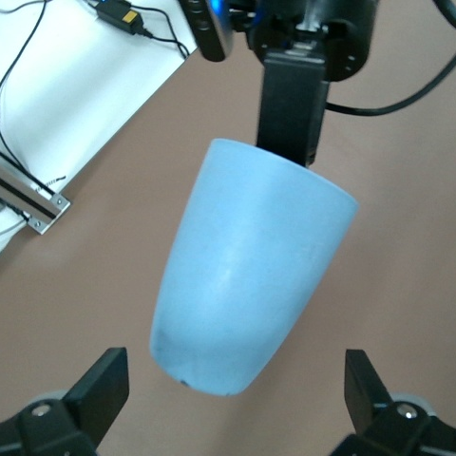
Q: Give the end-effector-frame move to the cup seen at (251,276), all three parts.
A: Right 0.7 centimetres, up 4.2 centimetres and forward 0.3 centimetres.
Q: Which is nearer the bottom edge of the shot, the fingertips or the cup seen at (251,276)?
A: The fingertips.
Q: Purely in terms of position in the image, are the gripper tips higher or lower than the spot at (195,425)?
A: Higher.
